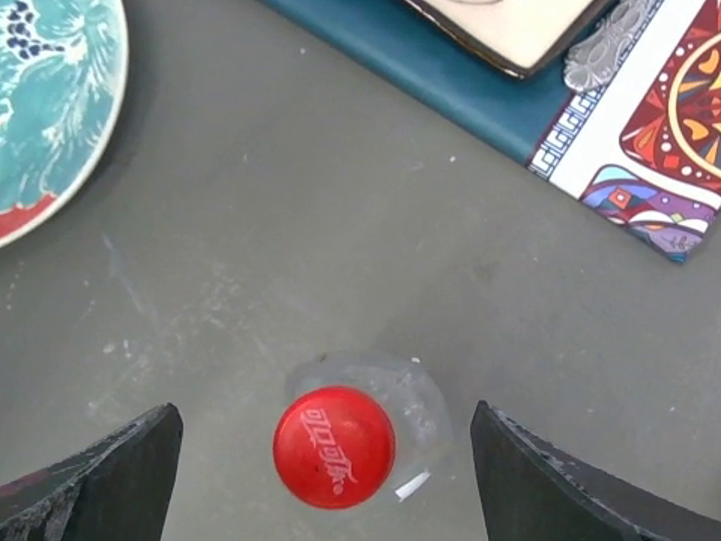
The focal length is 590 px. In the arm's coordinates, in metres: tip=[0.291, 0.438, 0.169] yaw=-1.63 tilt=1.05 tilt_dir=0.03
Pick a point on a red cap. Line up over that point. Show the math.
Red cap: at (335, 435)
Going straight down, the gripper lands at: (326, 418)
Offset right in the picture ≈ 0.004 m
Offset up in the picture ≈ -0.004 m
Picture right, in the arm's axes = (cos(yaw), sin(yaw)) = (cos(-1.63), sin(-1.63)) = (-0.059, -0.998)
Picture up, in the arm's axes = (-sin(yaw), cos(yaw)) = (0.998, -0.059)
Move = offset right * picture right + offset up * picture up = 0.004 * (-0.059, -0.998) + (-0.004) * (0.998, -0.059) = (-0.004, -0.004) m
Goal = tip + move = (0.291, 0.438) + (-0.004, -0.004) = (0.287, 0.434) m
Length of the move = sqrt((-0.004)^2 + (-0.004)^2) = 0.006 m
Lined up before the move (within 0.02 m)? 0.006 < 0.02, so yes
